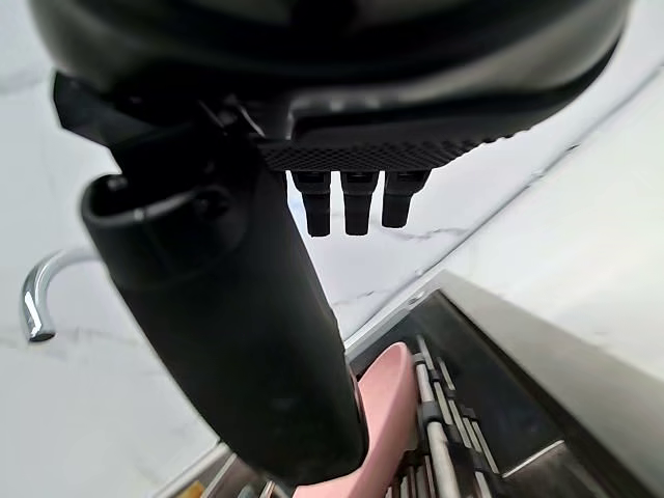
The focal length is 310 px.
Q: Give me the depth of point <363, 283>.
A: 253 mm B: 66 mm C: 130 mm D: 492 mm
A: D: 492 mm
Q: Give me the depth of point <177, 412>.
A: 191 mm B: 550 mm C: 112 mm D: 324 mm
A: B: 550 mm
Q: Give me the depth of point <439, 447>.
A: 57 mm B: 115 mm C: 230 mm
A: B: 115 mm
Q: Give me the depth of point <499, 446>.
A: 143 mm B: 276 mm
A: A: 143 mm
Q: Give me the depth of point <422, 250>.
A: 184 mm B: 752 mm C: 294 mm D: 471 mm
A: D: 471 mm
